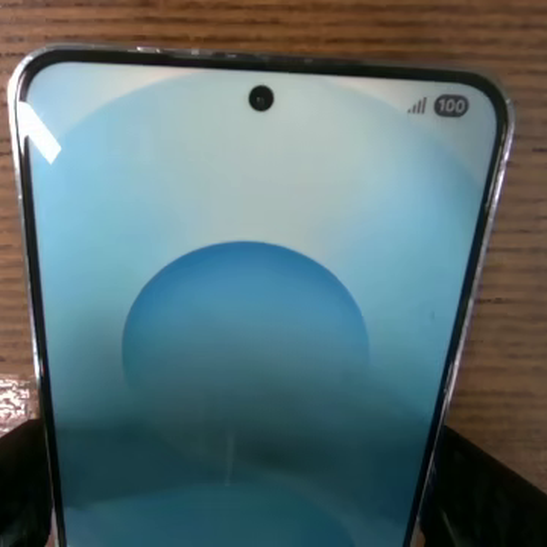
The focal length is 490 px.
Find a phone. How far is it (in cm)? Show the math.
Location: (262, 189)
Edge pixels: (31, 296), (471, 296)
Size in pixels = 471 − 31 = 440 px
Physical size ≈ 7.0 cm
Depth = focal length × physical size / size in pixels = 490 × 7.0 / 440 = 7.8 cm
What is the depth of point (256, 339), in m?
0.080
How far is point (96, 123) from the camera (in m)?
0.069
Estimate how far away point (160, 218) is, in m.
0.073
